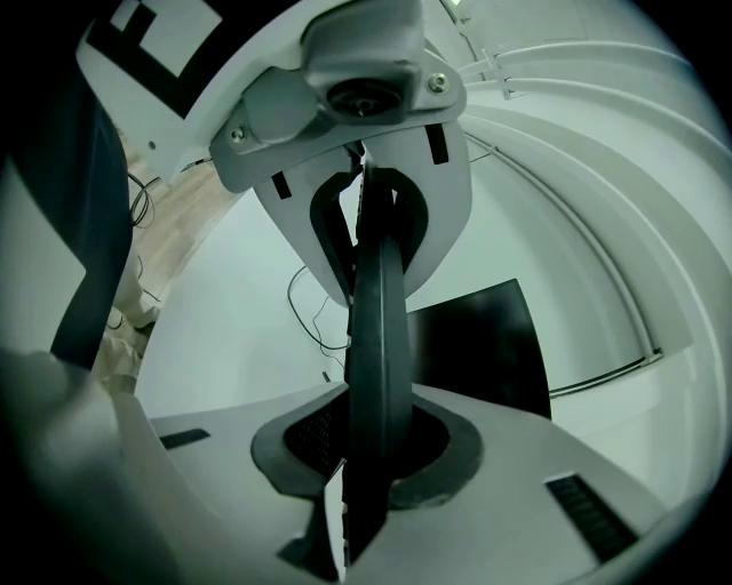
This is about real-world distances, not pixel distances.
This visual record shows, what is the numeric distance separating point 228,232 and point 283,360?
32.4 cm

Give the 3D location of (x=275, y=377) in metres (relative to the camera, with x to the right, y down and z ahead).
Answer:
(-0.199, 0.178, 0.331)

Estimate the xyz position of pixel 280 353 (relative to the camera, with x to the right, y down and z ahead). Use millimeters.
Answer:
(-194, 130, 358)

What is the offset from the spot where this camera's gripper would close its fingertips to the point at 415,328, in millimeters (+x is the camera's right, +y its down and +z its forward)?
(118, 20, 271)

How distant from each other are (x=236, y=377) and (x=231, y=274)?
0.699 ft

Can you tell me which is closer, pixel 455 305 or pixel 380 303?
pixel 380 303

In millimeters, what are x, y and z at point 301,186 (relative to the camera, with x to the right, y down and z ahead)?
(-29, -49, 66)

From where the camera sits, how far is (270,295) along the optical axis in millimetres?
377

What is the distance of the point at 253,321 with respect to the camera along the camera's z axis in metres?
0.330

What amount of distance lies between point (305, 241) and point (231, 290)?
333 mm

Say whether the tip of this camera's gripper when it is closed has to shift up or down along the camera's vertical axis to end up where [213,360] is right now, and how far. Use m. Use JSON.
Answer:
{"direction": "down", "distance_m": 0.067}

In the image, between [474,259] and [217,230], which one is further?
[474,259]

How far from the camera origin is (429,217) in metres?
0.073

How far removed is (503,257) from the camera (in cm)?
69.6

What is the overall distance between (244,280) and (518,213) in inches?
49.44

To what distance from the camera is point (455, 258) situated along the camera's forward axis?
871mm

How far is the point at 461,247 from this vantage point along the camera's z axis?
87.6 cm

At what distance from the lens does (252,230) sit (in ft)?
1.224

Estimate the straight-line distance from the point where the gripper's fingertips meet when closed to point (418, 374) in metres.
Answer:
0.270

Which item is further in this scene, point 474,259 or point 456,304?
point 474,259

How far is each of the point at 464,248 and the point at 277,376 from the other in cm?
100.7

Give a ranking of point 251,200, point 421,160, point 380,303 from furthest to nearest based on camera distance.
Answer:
point 251,200, point 380,303, point 421,160

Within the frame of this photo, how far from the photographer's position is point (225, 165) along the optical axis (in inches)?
2.14

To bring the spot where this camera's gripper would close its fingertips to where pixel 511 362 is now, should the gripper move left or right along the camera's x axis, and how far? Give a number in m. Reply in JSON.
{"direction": "right", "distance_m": 0.247}

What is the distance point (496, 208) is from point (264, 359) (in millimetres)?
1300

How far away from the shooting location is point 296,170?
2.41 inches

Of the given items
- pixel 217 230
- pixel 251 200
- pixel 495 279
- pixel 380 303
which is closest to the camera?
pixel 380 303
